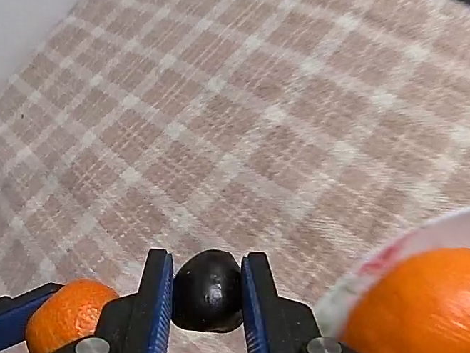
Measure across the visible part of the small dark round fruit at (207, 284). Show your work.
Actual span ~ 2.4 cm
Edge pixels: (207, 250), (207, 333)
Span in the image = 333 - 250 = 83 px
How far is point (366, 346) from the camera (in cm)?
11.1
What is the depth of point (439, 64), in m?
0.216
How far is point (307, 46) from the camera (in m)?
0.257
